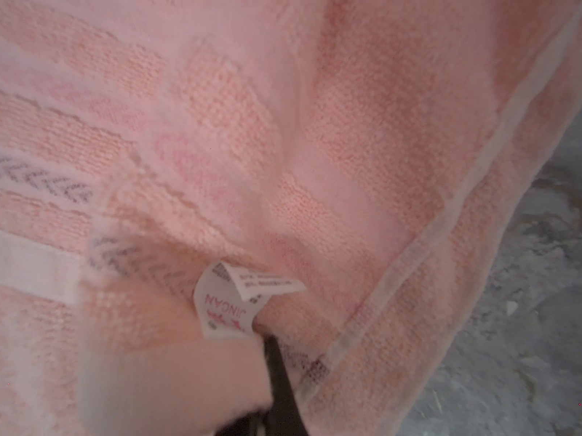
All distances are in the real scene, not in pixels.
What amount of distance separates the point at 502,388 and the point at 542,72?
12.1 cm

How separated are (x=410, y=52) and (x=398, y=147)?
2.9 cm

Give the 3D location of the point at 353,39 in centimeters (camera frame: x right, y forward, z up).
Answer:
(2.0, 8.2, 5.5)

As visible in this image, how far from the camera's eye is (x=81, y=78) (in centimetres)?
6.9

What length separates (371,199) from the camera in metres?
0.093

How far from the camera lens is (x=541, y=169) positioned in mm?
115

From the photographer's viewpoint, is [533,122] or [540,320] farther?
[540,320]

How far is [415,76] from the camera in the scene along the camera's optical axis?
8.9cm

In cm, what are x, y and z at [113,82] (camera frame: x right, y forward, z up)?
(-5.7, 7.1, 4.1)

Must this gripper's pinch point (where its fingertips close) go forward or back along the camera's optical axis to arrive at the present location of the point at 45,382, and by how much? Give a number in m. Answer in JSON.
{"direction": "back", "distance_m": 0.017}

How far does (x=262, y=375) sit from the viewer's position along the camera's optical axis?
2.81 inches

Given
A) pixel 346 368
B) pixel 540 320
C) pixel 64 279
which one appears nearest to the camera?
pixel 64 279

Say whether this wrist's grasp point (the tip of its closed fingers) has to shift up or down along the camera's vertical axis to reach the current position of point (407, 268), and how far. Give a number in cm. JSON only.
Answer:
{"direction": "up", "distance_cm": 3.1}

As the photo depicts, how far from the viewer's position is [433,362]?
0.351 feet

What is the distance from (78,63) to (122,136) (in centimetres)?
2.5

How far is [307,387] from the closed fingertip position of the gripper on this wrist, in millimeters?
23

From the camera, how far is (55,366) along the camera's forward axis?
0.078 meters

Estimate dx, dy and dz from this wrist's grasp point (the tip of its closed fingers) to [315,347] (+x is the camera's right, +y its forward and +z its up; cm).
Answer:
(2.2, 0.0, 0.3)

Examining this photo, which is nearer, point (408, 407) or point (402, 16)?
point (402, 16)

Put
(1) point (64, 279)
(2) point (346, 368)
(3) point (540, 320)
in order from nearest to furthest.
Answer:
(1) point (64, 279)
(2) point (346, 368)
(3) point (540, 320)

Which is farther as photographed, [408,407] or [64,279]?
[408,407]

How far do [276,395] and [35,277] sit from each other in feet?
0.286

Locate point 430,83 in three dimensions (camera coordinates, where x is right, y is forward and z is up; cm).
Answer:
(4.7, 9.0, 4.4)

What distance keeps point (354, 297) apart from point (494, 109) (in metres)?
0.081

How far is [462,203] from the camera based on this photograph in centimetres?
9.9

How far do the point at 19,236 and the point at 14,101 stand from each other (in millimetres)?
41

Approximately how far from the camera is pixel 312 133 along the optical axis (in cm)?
8.6
